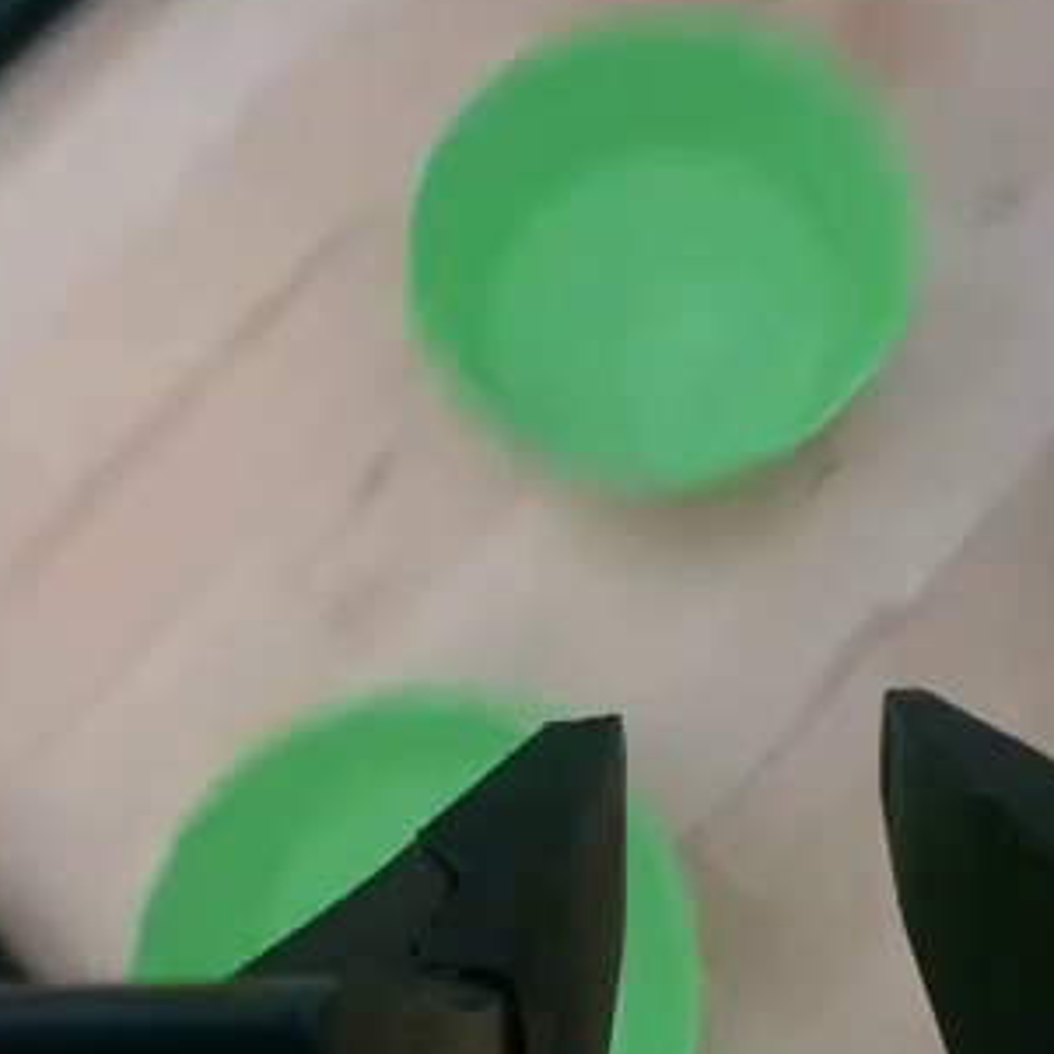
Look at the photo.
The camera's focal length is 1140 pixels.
Question: How far from the camera would you say the green bowl @ (663, 222) is? Use cm.
Answer: That's 31.9 centimetres.

Question: I need the width of the green bowl @ (663, 222). Use cm.
Answer: I'd say 12.9 centimetres.

